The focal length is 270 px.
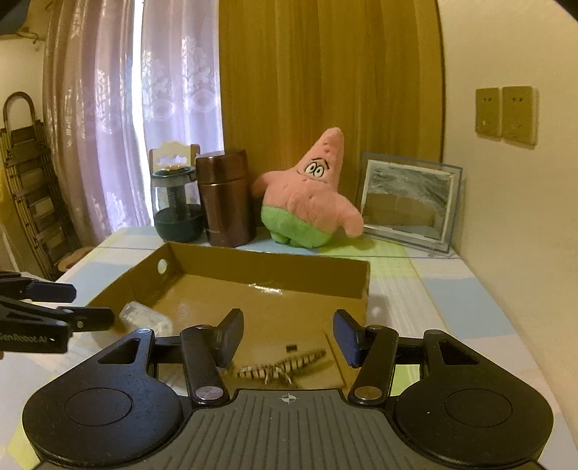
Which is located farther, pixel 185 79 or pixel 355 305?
pixel 185 79

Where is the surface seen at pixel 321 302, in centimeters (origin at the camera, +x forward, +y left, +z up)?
(37.7, -4.7, -7.5)

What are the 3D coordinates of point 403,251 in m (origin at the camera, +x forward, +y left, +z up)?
(0.497, -0.225, -0.003)

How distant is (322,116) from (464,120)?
29.9cm

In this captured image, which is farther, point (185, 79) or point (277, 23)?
point (185, 79)

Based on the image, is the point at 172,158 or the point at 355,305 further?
the point at 172,158

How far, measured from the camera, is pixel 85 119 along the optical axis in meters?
1.259

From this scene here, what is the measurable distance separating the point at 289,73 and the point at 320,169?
0.730ft

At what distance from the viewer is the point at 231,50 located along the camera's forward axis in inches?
18.04

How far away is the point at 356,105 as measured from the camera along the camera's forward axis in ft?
1.635

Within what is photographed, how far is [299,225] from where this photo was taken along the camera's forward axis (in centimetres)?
48.6

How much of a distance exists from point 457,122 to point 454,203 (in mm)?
180

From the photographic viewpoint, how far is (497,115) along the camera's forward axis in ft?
0.960

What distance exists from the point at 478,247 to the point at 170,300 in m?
0.534

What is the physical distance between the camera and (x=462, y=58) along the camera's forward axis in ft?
1.143

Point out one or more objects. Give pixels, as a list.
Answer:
- striped hair clip (282, 365)
- cardboard box (363, 286)

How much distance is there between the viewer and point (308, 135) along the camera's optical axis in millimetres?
538

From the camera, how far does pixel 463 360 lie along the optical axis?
6.6cm
